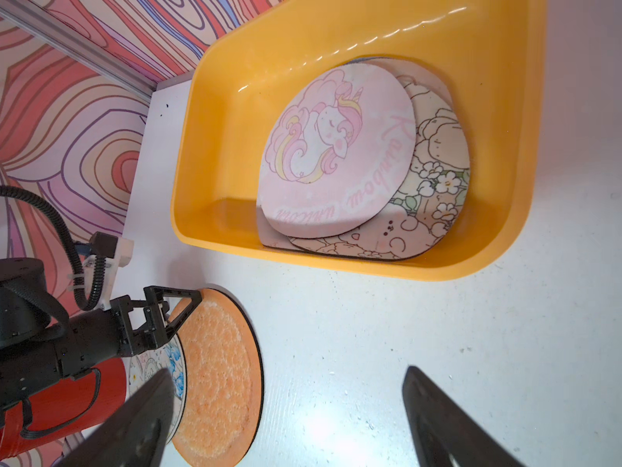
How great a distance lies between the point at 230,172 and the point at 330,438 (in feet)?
1.06

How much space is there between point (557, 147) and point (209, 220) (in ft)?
1.18

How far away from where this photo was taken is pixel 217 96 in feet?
1.22

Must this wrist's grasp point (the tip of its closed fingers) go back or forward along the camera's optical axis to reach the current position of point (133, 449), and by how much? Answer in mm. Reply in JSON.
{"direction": "back", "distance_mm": 30}

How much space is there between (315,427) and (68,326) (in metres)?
0.27

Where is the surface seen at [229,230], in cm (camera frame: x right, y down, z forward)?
(-11.5, -0.4, 35.7)

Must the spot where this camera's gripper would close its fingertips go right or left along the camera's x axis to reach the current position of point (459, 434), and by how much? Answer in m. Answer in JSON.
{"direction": "right", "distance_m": 0.045}

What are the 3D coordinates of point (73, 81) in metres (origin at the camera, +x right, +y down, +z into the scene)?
(-0.479, -0.286, 0.491)

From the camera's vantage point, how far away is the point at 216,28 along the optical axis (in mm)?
408

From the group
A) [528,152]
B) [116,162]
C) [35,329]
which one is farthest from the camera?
[116,162]

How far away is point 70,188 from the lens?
0.51 meters

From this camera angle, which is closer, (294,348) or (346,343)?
(346,343)

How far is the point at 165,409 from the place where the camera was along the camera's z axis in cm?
8.1

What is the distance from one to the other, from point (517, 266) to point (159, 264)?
490mm

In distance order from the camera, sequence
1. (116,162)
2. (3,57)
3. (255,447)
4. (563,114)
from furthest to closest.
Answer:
(116,162) > (3,57) > (255,447) > (563,114)

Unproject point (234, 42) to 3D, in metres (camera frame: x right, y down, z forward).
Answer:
(-0.098, -0.226, 0.326)

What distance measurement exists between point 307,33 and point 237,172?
0.18m

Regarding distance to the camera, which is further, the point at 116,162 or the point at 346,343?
the point at 116,162

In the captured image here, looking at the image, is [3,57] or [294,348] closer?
[294,348]

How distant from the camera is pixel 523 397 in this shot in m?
0.19

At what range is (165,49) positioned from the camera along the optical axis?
0.48m

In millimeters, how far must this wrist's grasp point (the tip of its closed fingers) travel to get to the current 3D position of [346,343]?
178

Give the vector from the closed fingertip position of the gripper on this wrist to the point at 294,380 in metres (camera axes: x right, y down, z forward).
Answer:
(-0.013, 0.098, 0.188)

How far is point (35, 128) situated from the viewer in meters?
0.45

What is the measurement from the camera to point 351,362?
0.26 meters

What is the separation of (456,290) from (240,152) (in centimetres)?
30.8

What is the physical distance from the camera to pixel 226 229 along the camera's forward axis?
0.36 metres
